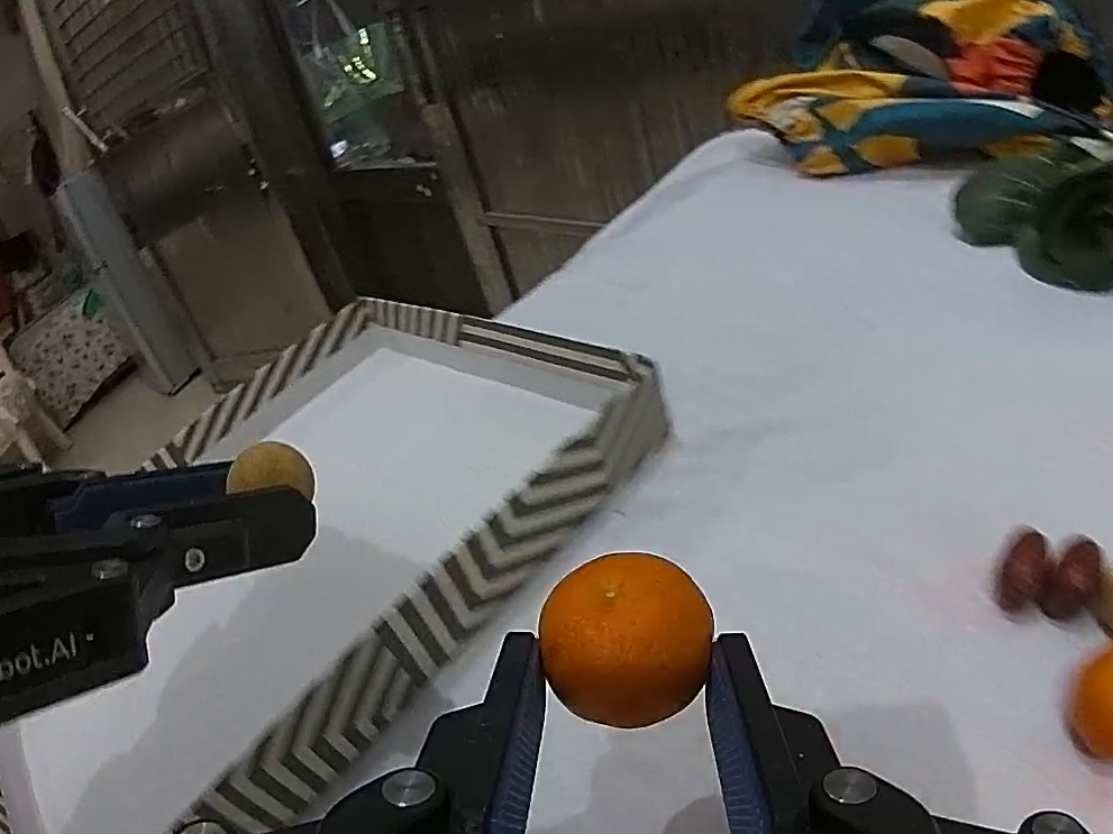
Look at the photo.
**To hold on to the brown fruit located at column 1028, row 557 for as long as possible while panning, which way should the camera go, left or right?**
Right.

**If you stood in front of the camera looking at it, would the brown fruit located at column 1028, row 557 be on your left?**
Yes.

